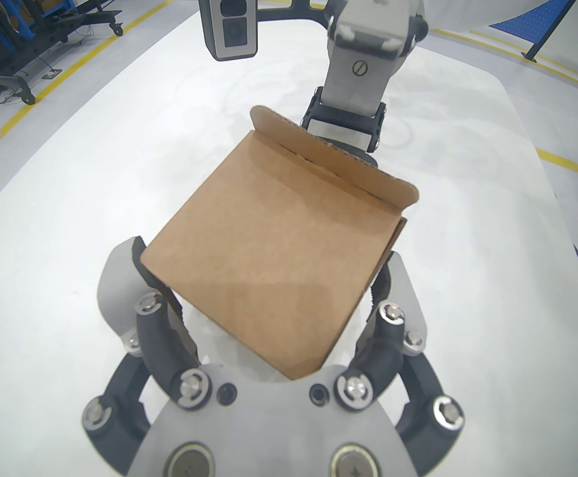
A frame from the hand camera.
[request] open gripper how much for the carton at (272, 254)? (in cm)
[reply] 9.0cm
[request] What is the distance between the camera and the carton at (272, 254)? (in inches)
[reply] 3.6in
